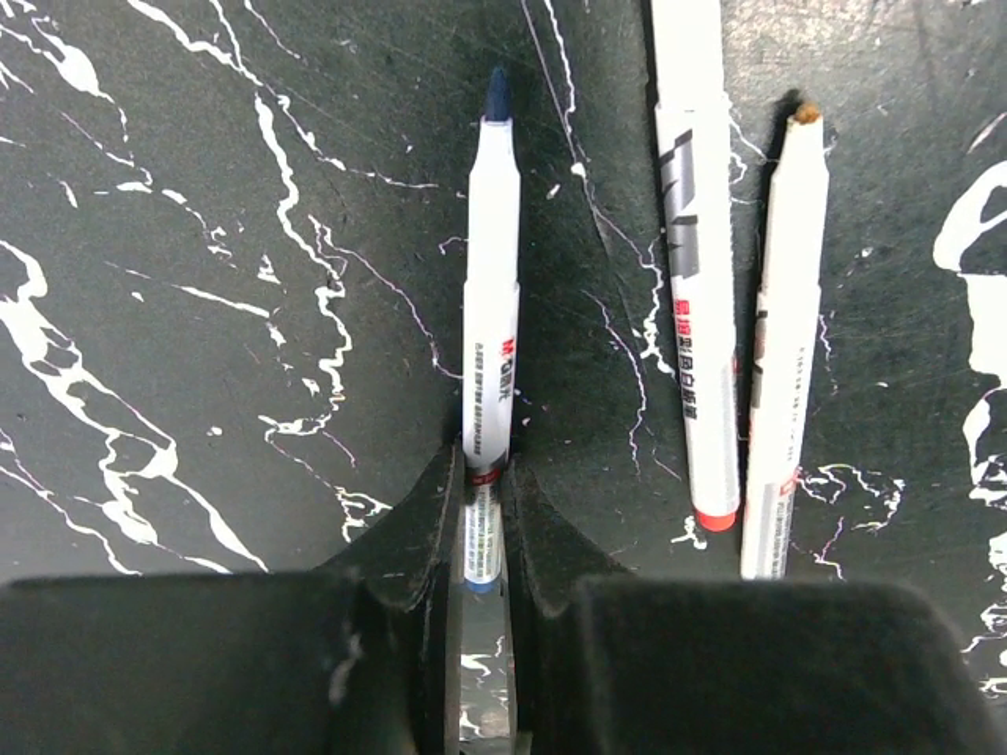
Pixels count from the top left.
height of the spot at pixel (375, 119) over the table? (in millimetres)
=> Measured up from the table, the spot at pixel (375, 119) is at 0mm.
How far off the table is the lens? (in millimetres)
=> The camera is 98mm above the table.
